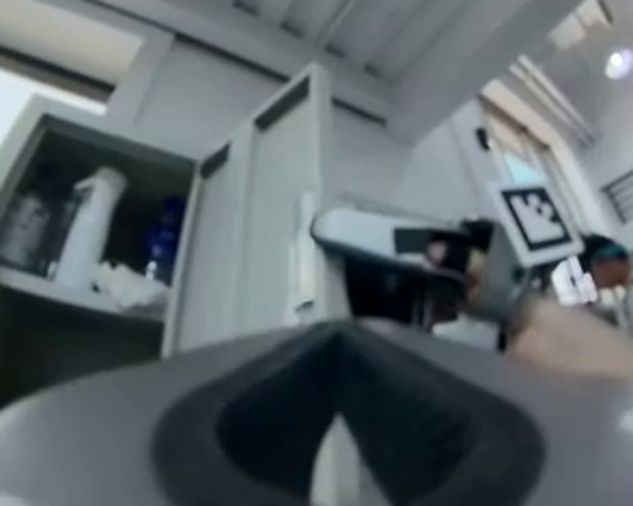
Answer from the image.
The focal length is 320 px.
How far is the spot at pixel column 504, row 225 from where the picture was taken?
19.5 centimeters
How much distance separates the camera from the spot at pixel column 39, row 134?
36.4 centimeters
Find the distance between the spot at pixel column 252, row 227 and the camera.
33.2 centimeters
What is the depth value of the spot at pixel column 293, row 16?
119.6 centimeters
Order the spot at pixel column 500, row 289 and the spot at pixel column 291, row 48 by distance to the camera: which is closest?
the spot at pixel column 500, row 289
what is distance of the spot at pixel column 408, row 1 to the camera
111.3 centimeters
